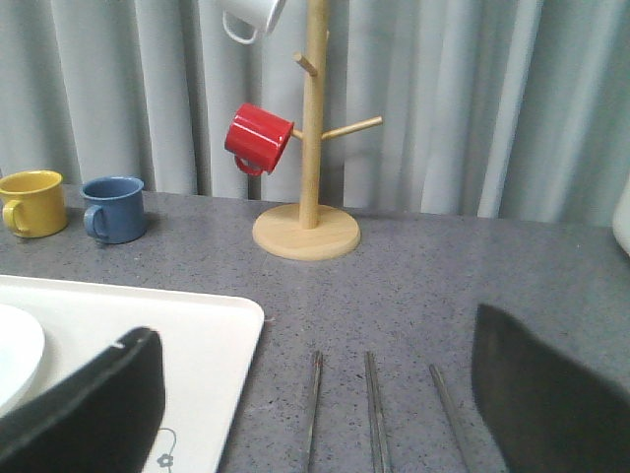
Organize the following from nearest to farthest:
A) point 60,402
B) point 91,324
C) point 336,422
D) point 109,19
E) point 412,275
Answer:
point 60,402
point 336,422
point 91,324
point 412,275
point 109,19

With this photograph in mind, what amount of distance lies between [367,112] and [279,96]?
134 mm

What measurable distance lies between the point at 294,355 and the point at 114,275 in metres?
0.245

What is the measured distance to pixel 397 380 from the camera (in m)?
0.436

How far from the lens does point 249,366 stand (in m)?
0.431

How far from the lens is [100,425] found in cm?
8.6

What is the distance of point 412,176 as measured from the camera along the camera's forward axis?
0.751 m

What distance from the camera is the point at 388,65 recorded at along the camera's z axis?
2.240 feet

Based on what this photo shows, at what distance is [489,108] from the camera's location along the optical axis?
693mm

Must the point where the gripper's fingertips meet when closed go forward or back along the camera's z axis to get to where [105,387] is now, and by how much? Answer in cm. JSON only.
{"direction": "back", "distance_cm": 2.8}

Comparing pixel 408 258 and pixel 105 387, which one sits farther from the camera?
pixel 408 258

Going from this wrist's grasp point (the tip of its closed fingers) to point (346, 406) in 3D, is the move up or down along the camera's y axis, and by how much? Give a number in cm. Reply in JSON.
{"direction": "down", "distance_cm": 12.0}

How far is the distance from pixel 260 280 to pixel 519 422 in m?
0.481

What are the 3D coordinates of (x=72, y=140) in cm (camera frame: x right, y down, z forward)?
(-38.9, -13.7, 79.4)

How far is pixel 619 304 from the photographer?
55.5 centimetres

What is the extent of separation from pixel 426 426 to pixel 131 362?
0.349m

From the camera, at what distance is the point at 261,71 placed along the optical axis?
724 mm

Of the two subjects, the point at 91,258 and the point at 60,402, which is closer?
the point at 60,402

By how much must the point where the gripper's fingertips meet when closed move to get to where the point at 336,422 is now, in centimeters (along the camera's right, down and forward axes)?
(1.6, 12.7, 27.6)

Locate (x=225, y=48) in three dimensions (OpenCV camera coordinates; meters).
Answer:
(-0.124, -0.253, 0.700)

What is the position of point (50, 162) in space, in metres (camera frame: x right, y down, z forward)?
(-0.433, -0.104, 0.809)

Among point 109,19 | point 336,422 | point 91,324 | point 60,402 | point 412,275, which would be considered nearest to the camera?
point 60,402

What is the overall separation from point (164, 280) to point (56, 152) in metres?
0.395

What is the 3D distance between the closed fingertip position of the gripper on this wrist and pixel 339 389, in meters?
0.327

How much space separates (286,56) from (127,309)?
405 mm

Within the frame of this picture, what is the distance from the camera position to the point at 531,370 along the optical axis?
9.1 cm
